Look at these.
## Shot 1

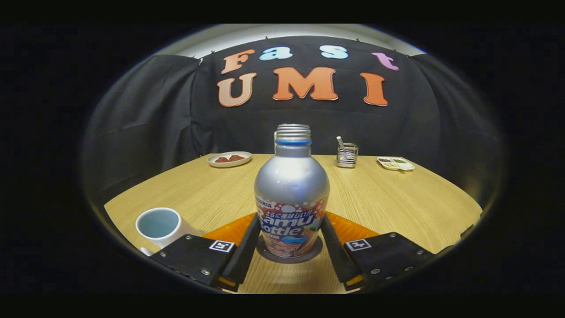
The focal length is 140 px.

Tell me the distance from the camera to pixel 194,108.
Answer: The depth is 89.8 cm.
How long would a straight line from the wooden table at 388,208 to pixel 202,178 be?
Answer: Looks like 59.8 cm.
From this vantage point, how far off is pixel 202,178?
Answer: Around 46.9 cm.
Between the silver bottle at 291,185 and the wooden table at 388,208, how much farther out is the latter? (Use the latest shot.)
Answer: Close to 14.6 cm.
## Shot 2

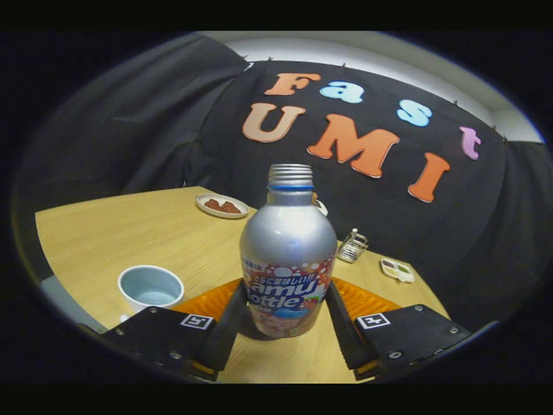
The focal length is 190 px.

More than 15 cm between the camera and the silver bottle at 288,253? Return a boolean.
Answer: False
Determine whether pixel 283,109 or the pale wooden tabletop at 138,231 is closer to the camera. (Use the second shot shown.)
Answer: The nearer one is the pale wooden tabletop at 138,231.
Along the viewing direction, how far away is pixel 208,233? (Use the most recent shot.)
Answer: Looks like 51.6 cm.
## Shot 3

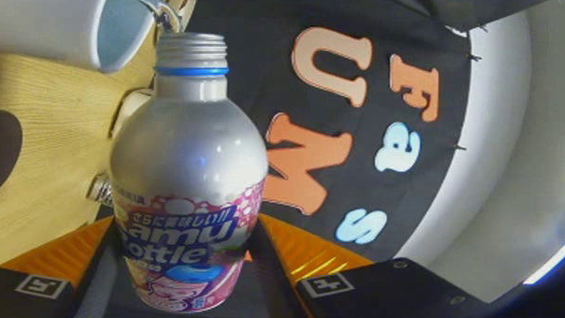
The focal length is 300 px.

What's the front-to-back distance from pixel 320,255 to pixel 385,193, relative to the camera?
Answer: Looks like 77.4 cm.
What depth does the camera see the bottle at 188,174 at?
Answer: It's 9.4 cm away.
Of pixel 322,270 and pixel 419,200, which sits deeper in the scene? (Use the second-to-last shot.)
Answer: Pixel 419,200 is the more distant one.
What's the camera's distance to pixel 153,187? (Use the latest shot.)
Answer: It's about 9.3 cm away.
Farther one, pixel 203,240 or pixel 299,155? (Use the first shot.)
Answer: pixel 299,155
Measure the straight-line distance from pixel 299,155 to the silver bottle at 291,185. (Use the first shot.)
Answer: I get 2.8 cm.
